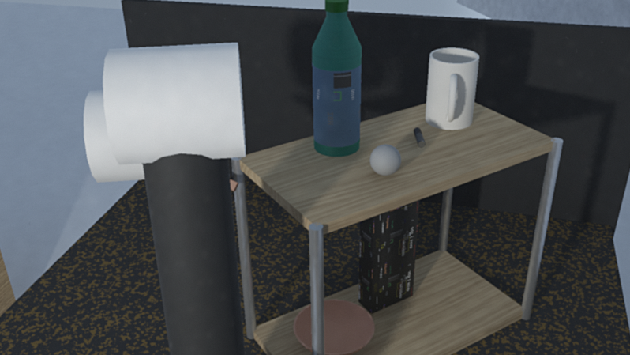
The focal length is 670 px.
- Which sits further from the lens, the ball at (x=385, y=160) or the box at (x=388, y=257)?
- the box
- Report the depth value at the bottle at (x=336, y=83). Roughly is fine.
- 861 mm
- Is it the spot at pixel (x=308, y=164) or the spot at pixel (x=558, y=285) that's closer to the camera?
- the spot at pixel (x=308, y=164)
- Which has the larger distance to the camera, the spot at pixel (x=208, y=232) or the bowl at (x=339, y=328)?
- the bowl at (x=339, y=328)
- What's the depth to the spot at pixel (x=369, y=237)? Roughly is fine.
- 1028 mm
- Depth of the spot at pixel (x=522, y=315) from the viewer? Roughly is fine.
- 1097 mm
- Report the point-to-point distance between the box at (x=388, y=257) and the ball at (x=385, y=160). Roughly is fine.
- 261 mm
- How far back from the lens is the spot at pixel (x=478, y=317)? Roughly is fine.
- 1082 mm
